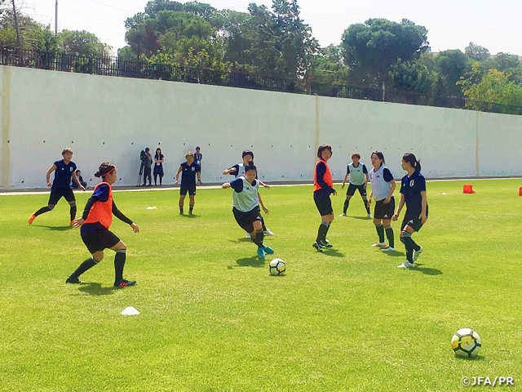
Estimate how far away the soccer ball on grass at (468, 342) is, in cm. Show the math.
Edge pixels: (450, 342), (481, 342)
Real size: about 28.6 cm
Size in the image = 481 - 450 = 31 px
Focal length: about 630 px
Distance = focal length * real size / size in the image = 630 * 28.6 / 31 = 581.2 cm
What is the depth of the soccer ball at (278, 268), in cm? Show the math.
Edge pixels: (277, 258), (277, 276)
Real size: about 27.3 cm
Size in the image = 276 - 258 = 18 px
Distance = focal length * real size / size in the image = 630 * 27.3 / 18 = 955.5 cm
